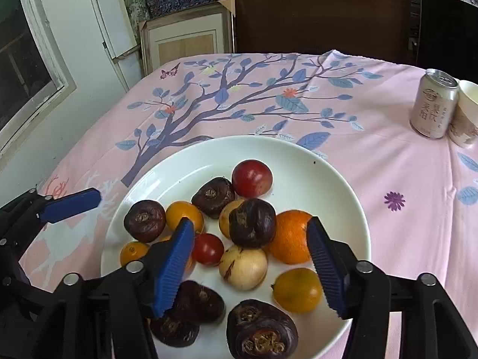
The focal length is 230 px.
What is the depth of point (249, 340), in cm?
10.3
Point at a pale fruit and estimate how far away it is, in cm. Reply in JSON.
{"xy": [243, 268], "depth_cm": 16.7}
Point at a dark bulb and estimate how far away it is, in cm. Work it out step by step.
Position in the image: (252, 223)
Edges: (252, 198), (252, 248)
Span in pixels = 248 - 198 = 50 px
True span: about 3.8 cm
Depth = focal length * true span / span in pixels = 230 * 3.8 / 50 = 17.5 cm
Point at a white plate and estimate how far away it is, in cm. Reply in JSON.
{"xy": [325, 177], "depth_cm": 22.4}
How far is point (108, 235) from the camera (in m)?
0.21
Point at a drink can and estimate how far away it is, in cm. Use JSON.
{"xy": [434, 104], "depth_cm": 23.4}
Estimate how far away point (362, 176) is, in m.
0.25
